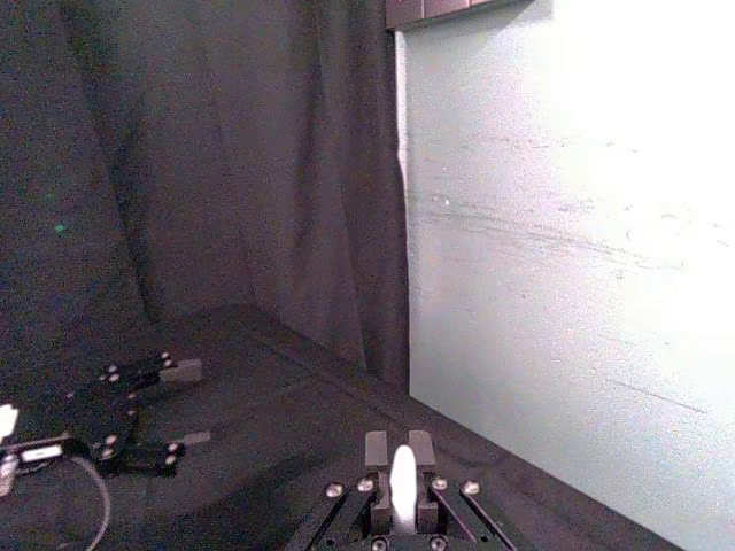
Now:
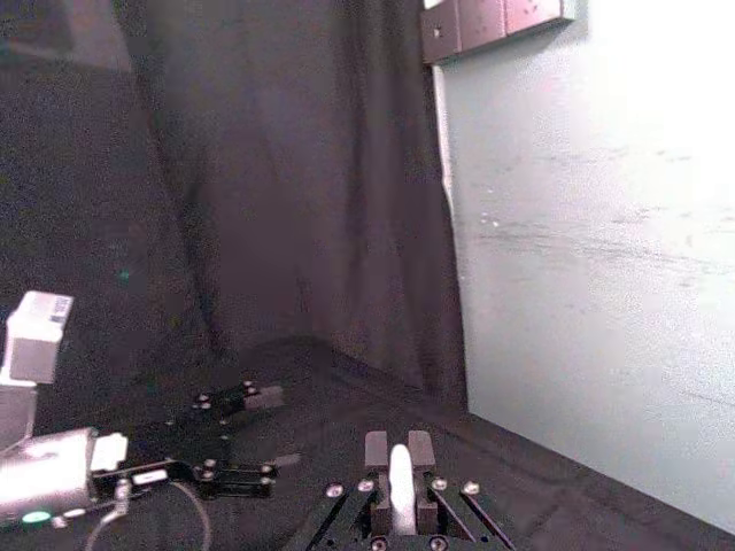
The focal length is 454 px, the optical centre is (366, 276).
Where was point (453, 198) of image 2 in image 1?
[406, 172]
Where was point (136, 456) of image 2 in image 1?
[26, 430]
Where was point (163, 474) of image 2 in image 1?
[58, 450]
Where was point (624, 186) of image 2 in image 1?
[572, 174]
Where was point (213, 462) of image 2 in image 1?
[114, 438]
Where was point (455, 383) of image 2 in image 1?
[396, 360]
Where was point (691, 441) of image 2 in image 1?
[611, 426]
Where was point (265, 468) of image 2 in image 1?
[172, 447]
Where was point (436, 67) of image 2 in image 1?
[399, 32]
